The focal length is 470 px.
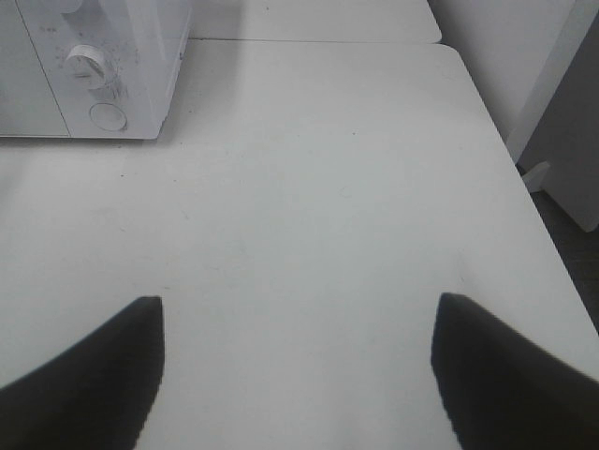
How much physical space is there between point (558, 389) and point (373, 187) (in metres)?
0.431

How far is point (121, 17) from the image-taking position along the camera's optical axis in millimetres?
411

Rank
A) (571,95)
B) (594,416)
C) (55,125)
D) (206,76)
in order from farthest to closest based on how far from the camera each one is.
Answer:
(571,95), (206,76), (55,125), (594,416)

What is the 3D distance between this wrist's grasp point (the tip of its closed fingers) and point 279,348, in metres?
0.268

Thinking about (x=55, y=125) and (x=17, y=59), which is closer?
(x=17, y=59)

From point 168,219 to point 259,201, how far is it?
9.2cm

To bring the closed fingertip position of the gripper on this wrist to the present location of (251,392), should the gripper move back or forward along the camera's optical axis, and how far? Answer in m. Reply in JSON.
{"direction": "forward", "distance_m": 0.231}

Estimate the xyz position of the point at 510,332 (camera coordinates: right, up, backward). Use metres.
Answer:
(0.042, -0.025, -0.095)

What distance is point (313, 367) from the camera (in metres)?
0.366

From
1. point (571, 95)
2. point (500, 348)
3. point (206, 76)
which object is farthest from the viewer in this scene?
point (571, 95)

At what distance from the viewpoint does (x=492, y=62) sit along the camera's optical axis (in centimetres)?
63.7

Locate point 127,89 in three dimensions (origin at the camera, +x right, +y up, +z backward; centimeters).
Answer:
(-16.9, 11.6, -46.4)

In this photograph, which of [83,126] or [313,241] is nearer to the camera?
[313,241]

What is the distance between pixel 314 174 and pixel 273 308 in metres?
0.169

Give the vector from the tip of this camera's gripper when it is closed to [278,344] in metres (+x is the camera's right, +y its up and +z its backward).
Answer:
(-0.017, -0.079, -0.257)

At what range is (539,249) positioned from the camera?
17.96 inches

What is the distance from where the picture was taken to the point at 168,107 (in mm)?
579

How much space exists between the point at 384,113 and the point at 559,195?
104.8 centimetres

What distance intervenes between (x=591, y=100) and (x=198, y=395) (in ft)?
4.156

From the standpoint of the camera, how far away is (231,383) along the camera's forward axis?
0.356m

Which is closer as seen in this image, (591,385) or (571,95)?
(591,385)

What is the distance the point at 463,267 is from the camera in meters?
0.437

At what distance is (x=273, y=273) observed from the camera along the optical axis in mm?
423

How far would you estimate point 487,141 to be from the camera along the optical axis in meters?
0.564

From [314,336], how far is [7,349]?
0.240 metres

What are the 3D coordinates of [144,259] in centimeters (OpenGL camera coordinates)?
(-14.2, -4.7, -43.0)

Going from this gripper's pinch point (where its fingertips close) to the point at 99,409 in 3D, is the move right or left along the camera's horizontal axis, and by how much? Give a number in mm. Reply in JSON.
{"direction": "left", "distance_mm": 35}
